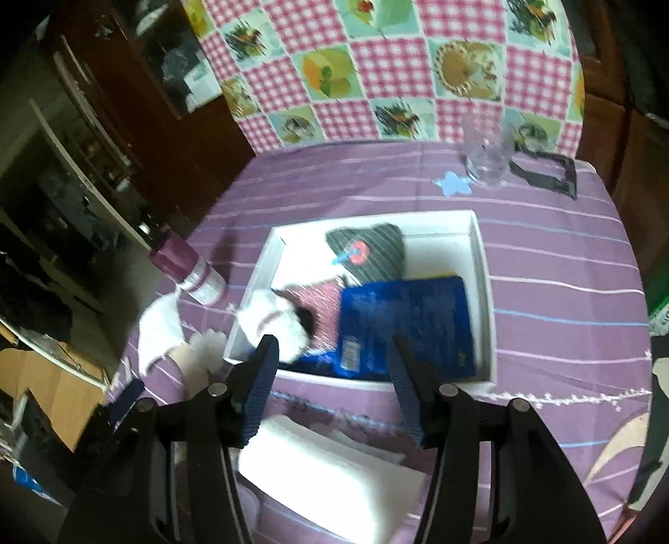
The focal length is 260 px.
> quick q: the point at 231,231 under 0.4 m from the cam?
no
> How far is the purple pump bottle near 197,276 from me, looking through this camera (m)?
0.330 m
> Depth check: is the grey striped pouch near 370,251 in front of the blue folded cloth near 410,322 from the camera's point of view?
no
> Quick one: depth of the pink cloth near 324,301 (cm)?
28.0 cm
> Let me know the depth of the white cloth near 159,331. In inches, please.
14.3 in
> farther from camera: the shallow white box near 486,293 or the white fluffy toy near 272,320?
the white fluffy toy
